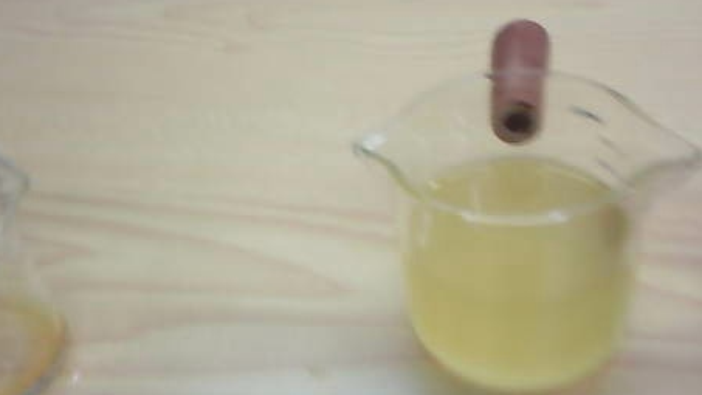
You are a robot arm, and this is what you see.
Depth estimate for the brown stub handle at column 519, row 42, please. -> 216mm
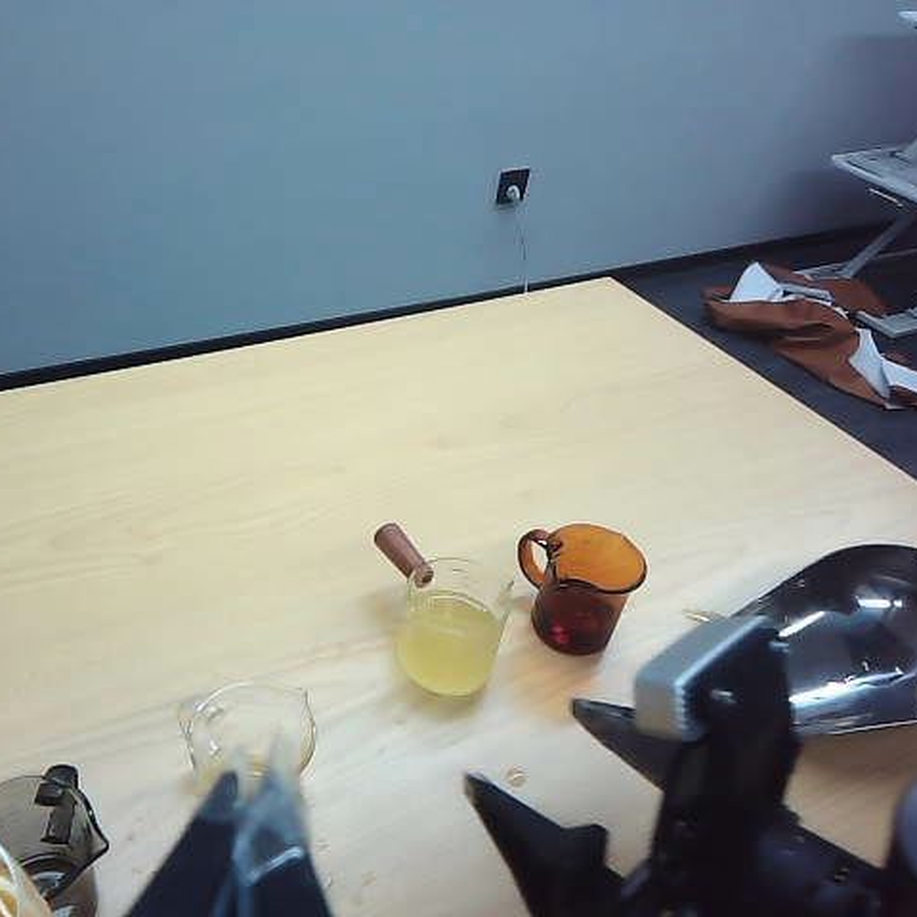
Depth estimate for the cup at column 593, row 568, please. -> 539mm
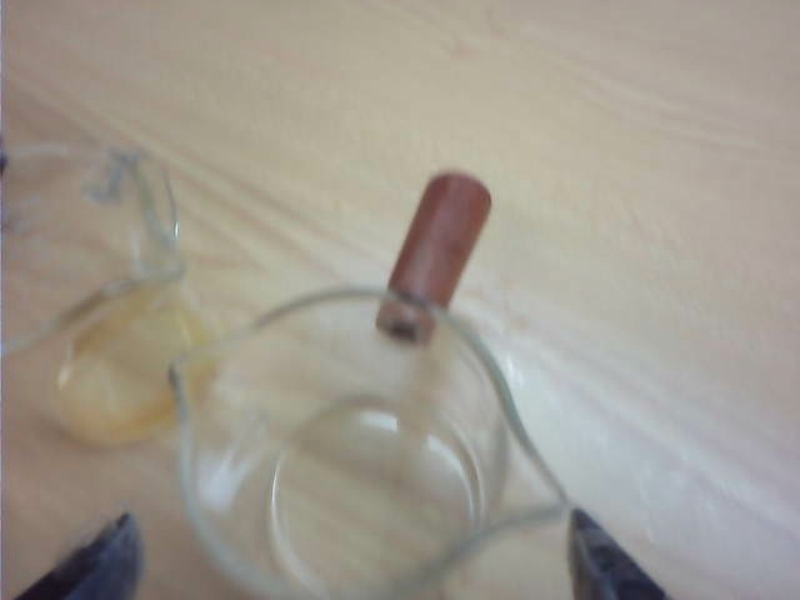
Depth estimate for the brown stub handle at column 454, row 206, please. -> 140mm
